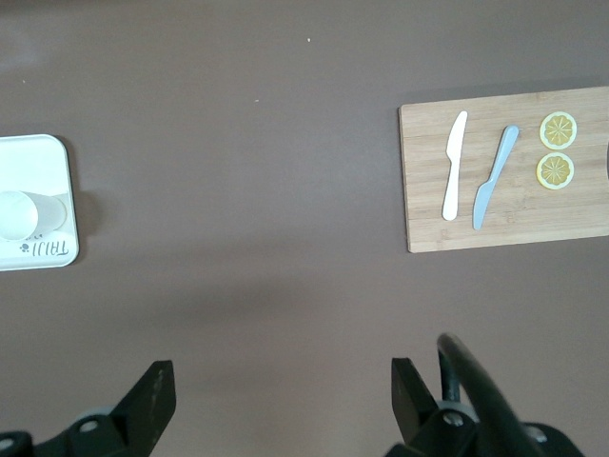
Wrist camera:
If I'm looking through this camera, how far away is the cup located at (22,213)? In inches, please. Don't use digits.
twenty-two inches
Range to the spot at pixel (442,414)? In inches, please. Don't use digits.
four inches
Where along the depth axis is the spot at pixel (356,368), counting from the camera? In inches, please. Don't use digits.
twenty-five inches
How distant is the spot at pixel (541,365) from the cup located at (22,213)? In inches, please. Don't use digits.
thirty-five inches
